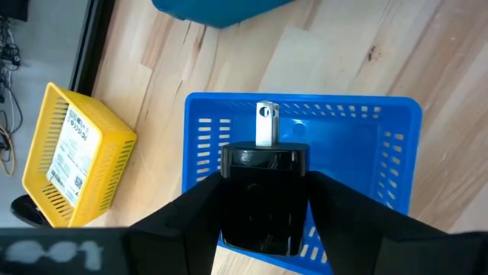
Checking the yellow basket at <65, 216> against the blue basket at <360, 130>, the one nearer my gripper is the blue basket.
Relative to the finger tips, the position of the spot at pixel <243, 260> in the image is lower.
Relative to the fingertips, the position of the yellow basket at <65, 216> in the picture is lower.
